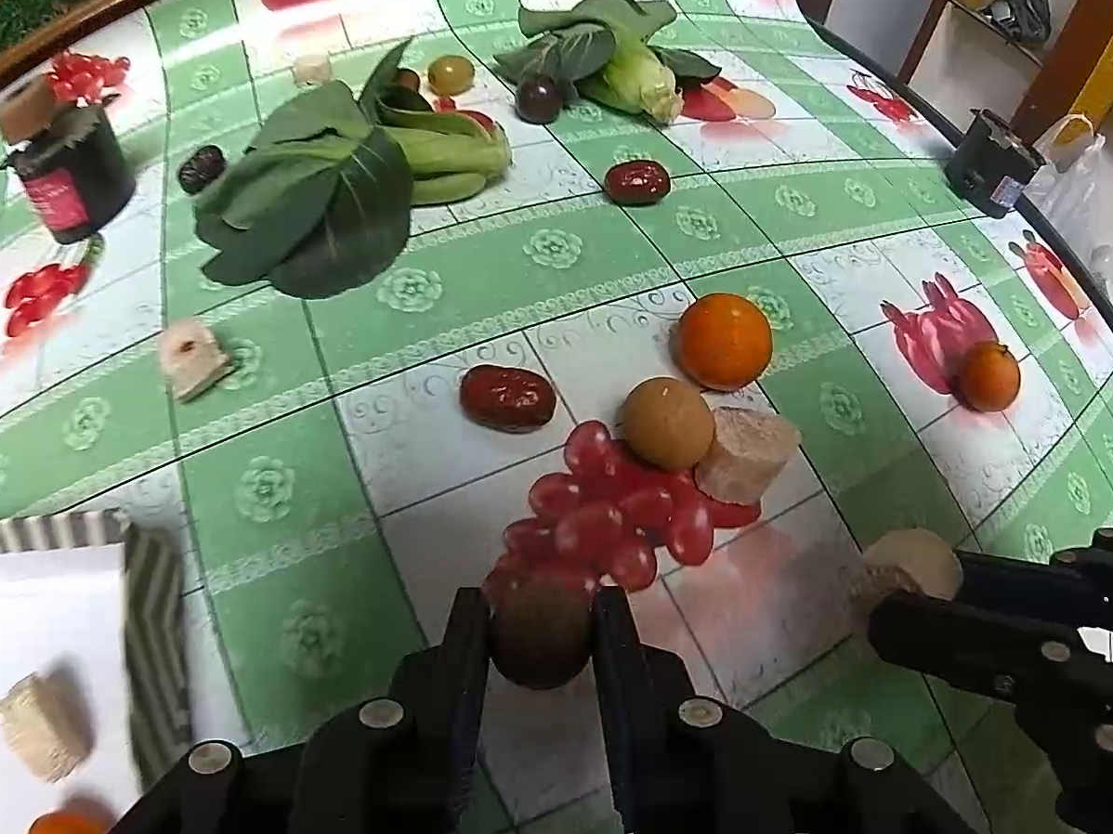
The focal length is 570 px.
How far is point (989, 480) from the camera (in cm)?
18.7
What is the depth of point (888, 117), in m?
0.325
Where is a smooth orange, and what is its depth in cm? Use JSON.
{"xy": [723, 334], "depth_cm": 17.0}
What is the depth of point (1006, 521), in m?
0.179
